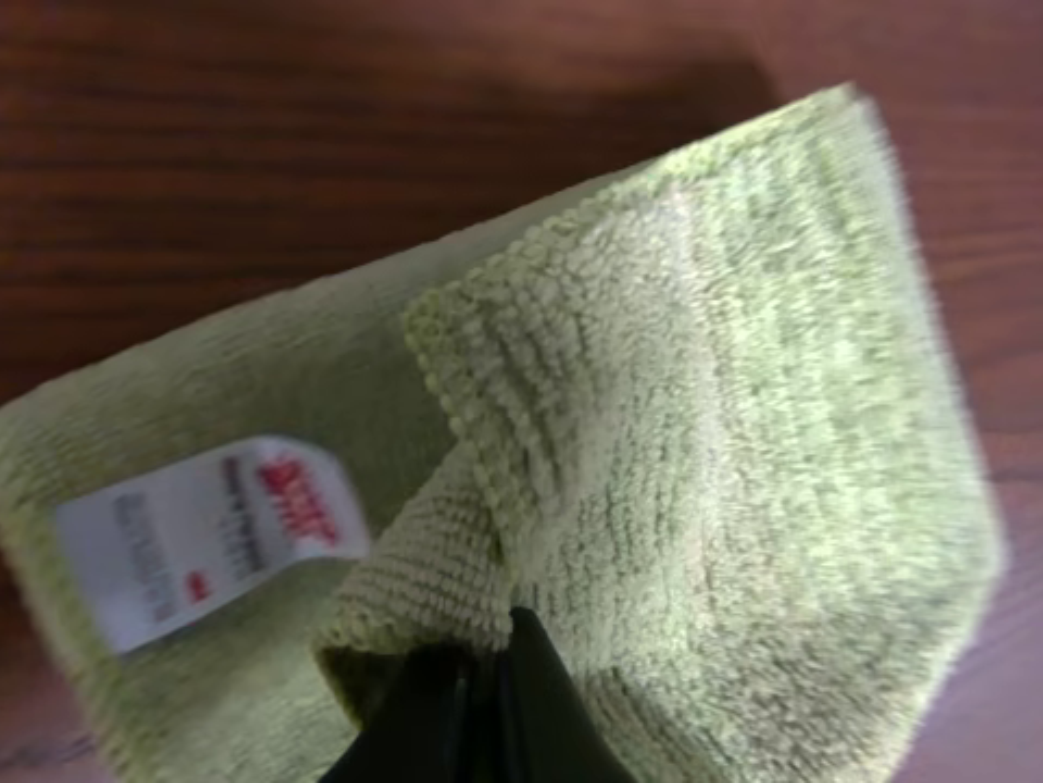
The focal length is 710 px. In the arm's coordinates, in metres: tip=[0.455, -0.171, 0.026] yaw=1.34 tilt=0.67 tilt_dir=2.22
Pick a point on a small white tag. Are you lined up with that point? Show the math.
Small white tag: pixel (192, 531)
Going straight down, the gripper lands at: (387, 589)
Error right in the image ≈ -0.036 m
Error up in the image ≈ 0.016 m
Image right, in the arm's axes = (cos(yaw), sin(yaw)) = (cos(1.34), sin(1.34)) = (0.229, 0.973)
Image up, in the arm's axes = (-sin(yaw), cos(yaw)) = (-0.973, 0.229)
Move = error right * image right + error up * image up = -0.036 * (0.229, 0.973) + 0.016 * (-0.973, 0.229) = (-0.024, -0.031) m
New position = tip + move = (0.455, -0.171) + (-0.024, -0.031) = (0.431, -0.202) m
Distance to move = sqrt((-0.024)^2 + (-0.031)^2) = 0.039 m
Lined up (within 0.02 m)? 0.039 >= 0.02, so no
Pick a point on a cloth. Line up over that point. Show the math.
Cloth: pixel (626, 392)
Going straight down, the gripper lands at: (387, 589)
Error right in the image ≈ 0.028 m
Error up in the image ≈ 0.034 m
Image right, in the arm's axes = (cos(yaw), sin(yaw)) = (cos(1.34), sin(1.34)) = (0.229, 0.973)
Image up, in the arm's axes = (-sin(yaw), cos(yaw)) = (-0.973, 0.229)
Move = error right * image right + error up * image up = 0.028 * (0.229, 0.973) + 0.034 * (-0.973, 0.229) = (-0.027, 0.035) m
New position = tip + move = (0.455, -0.171) + (-0.027, 0.035) = (0.428, -0.136) m
Distance to move = sqrt((-0.027)^2 + 0.035^2) = 0.044 m
Lined up before moving (within 0.02 m)? 0.044 >= 0.02, so no
